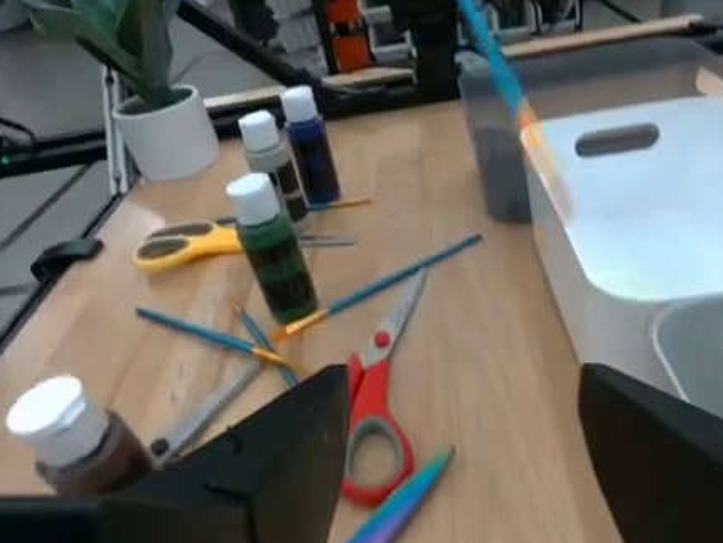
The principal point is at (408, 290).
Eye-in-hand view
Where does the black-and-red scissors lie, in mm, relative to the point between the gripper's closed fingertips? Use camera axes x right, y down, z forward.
(-28, 50, 174)
